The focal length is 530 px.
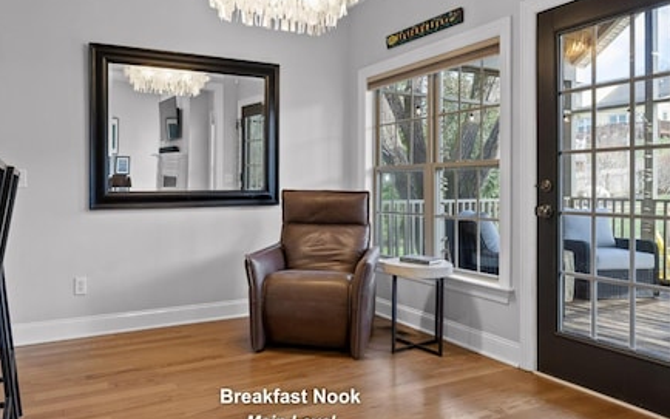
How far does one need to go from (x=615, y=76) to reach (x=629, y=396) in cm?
147

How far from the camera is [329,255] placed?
12.1 ft

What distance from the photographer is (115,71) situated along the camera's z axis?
3.49m

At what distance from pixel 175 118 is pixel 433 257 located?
204 cm

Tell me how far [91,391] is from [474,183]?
8.23ft

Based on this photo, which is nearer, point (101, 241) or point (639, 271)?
point (639, 271)

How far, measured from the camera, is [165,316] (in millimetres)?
3752

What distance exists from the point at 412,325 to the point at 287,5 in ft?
7.86

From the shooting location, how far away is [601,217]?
2685 millimetres

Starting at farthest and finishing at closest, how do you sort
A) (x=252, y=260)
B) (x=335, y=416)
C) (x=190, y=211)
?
(x=190, y=211), (x=252, y=260), (x=335, y=416)

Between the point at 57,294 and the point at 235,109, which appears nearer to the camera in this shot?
the point at 57,294

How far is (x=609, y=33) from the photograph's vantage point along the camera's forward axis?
262 centimetres

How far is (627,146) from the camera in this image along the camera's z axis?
256cm

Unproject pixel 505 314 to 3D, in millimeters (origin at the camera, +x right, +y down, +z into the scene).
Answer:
(968, 598, 3182)

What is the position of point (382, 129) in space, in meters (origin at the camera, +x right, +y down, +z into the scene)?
(0.37, -0.64, 4.27)

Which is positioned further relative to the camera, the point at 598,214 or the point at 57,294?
the point at 57,294

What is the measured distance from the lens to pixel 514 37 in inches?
120

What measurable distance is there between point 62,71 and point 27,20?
37 cm

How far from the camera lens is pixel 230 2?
253cm

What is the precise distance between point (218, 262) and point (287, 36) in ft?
6.12

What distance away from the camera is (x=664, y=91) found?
7.91 feet

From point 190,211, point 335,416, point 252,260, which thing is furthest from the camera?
point 190,211

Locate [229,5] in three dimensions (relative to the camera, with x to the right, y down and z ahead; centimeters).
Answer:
(-52, -100, 254)
